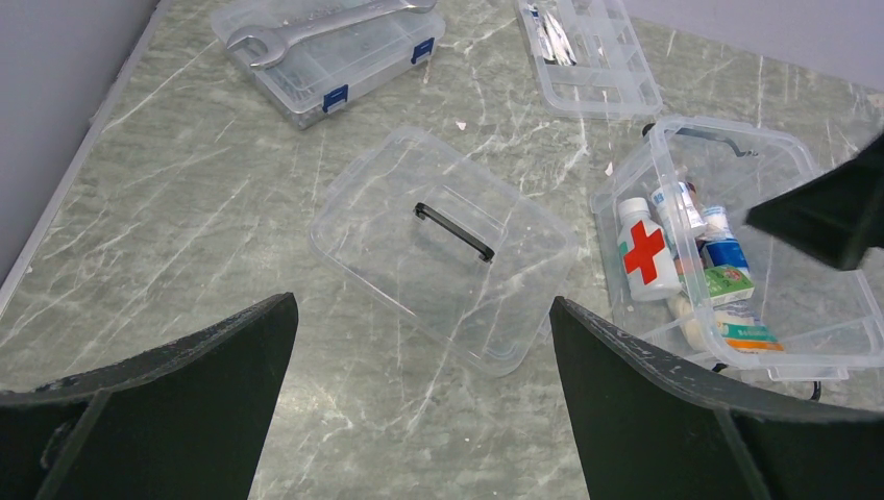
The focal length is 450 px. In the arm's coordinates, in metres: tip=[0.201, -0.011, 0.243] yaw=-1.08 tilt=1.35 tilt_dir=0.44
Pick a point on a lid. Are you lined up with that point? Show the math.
Lid: at (501, 302)
Going straight down, the gripper lands at: (361, 401)
Error right in the picture: about 0.120 m
Error up in the picture: about 0.093 m
Picture right, in the arm's axes = (cos(yaw), sin(yaw)) = (cos(-1.08), sin(-1.08)) = (0.471, -0.882)
Picture up, in the arm's axes = (-sin(yaw), cos(yaw)) = (0.882, 0.471)
Move = error right * picture right + error up * picture up = 0.120 * (0.471, -0.882) + 0.093 * (0.882, 0.471) = (0.139, -0.062) m
Target = tip + move = (0.201, -0.011) + (0.139, -0.062) = (0.340, -0.073) m
Distance to move = sqrt(0.139^2 + (-0.062)^2) = 0.152 m
Lined up (within 0.02 m)? 0.152 >= 0.02, so no
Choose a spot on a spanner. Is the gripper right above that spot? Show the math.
Spanner: at (314, 23)
Going straight down, the gripper lands at: (361, 401)
Error right in the picture: about -0.082 m
Error up in the picture: about 0.339 m
Picture right, in the arm's axes = (cos(yaw), sin(yaw)) = (cos(-1.08), sin(-1.08)) = (0.471, -0.882)
Picture up, in the arm's axes = (-sin(yaw), cos(yaw)) = (0.882, 0.471)
Move = error right * picture right + error up * picture up = -0.082 * (0.471, -0.882) + 0.339 * (0.882, 0.471) = (0.260, 0.232) m
Target = tip + move = (0.201, -0.011) + (0.260, 0.232) = (0.461, 0.221) m
Distance to move = sqrt(0.260^2 + 0.232^2) = 0.348 m
Lined up (within 0.02 m)? 0.348 >= 0.02, so no
